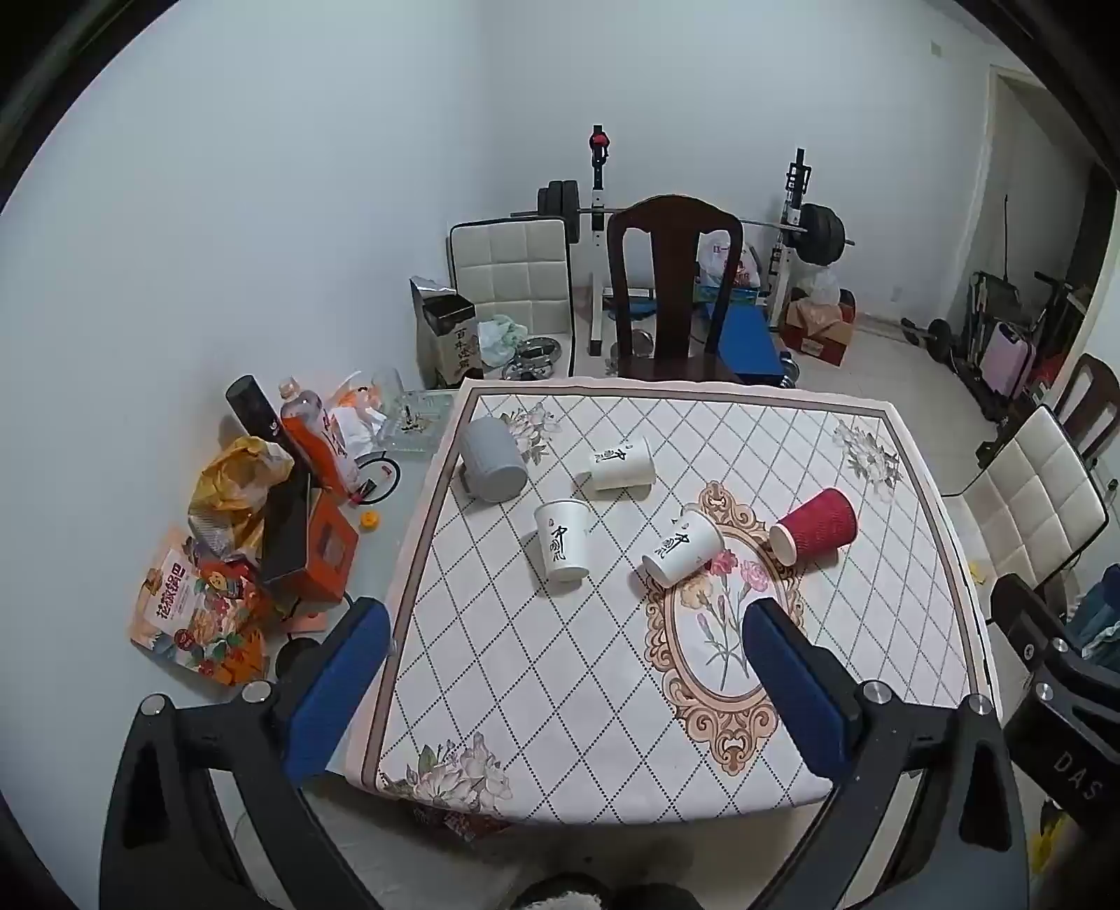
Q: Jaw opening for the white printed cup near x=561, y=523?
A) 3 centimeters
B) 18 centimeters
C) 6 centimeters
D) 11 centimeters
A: C
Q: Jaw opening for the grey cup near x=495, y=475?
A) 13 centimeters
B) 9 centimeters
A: B
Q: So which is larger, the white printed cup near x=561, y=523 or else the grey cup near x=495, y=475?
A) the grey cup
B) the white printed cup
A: A
